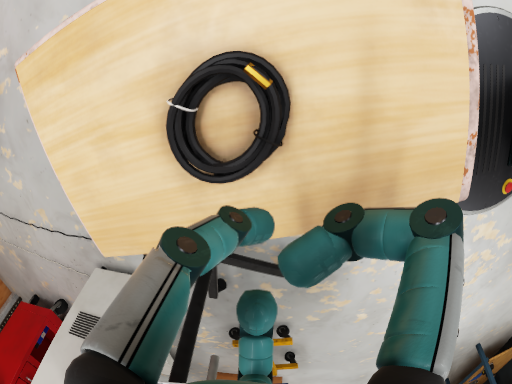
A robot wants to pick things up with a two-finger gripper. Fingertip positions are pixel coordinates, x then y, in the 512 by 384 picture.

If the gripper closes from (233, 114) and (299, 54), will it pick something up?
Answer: Yes

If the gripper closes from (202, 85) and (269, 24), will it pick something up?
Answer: No

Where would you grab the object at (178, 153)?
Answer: [[178, 51], [224, 120]]

